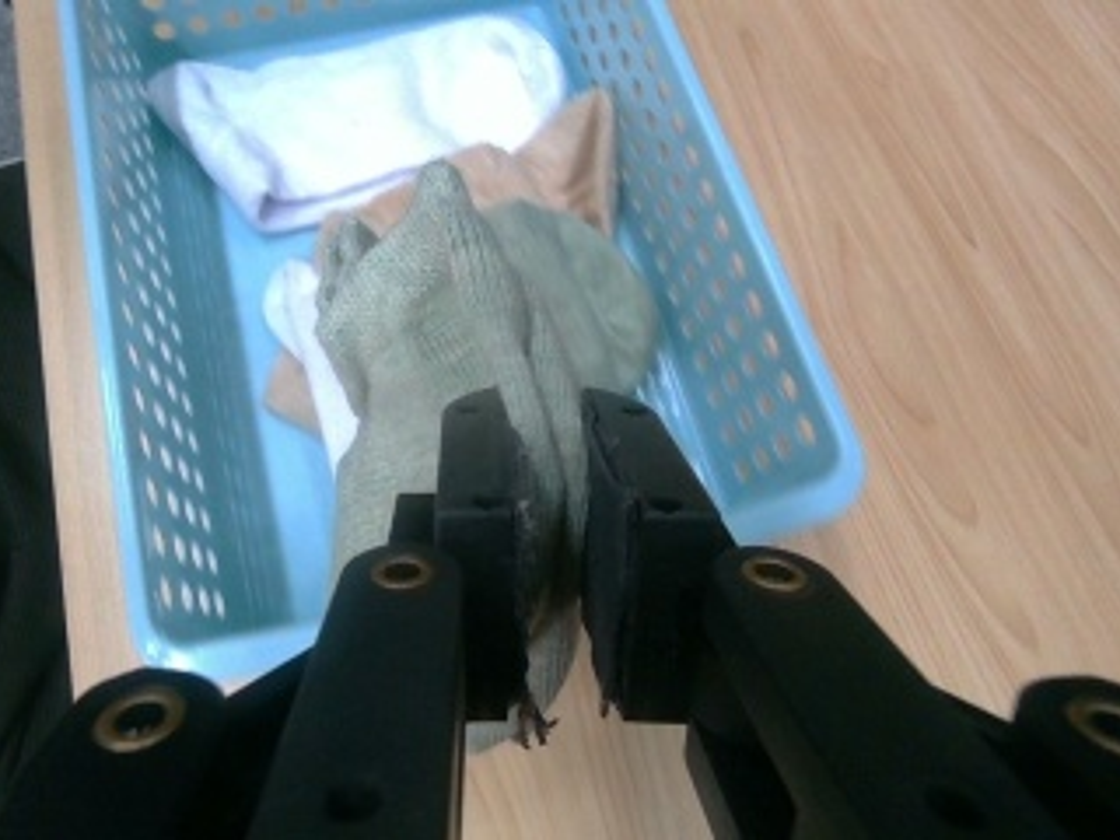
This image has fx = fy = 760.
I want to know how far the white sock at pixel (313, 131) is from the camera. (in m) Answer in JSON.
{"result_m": 0.332}
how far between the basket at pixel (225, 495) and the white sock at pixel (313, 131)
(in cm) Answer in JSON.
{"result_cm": 16.3}
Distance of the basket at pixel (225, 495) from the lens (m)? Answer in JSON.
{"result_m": 0.289}
